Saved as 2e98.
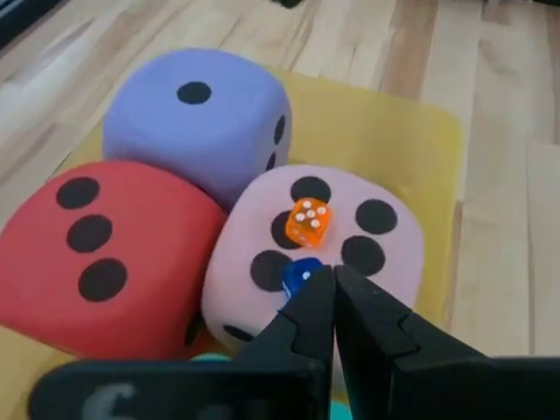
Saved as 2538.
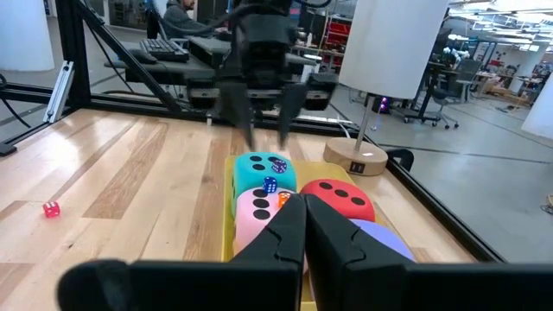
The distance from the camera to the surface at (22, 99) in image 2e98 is 0.309 m.
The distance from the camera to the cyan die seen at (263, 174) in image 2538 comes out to 0.357 m.
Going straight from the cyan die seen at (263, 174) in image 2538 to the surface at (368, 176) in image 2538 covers 0.319 m.
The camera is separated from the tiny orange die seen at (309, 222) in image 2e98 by 0.137 m.
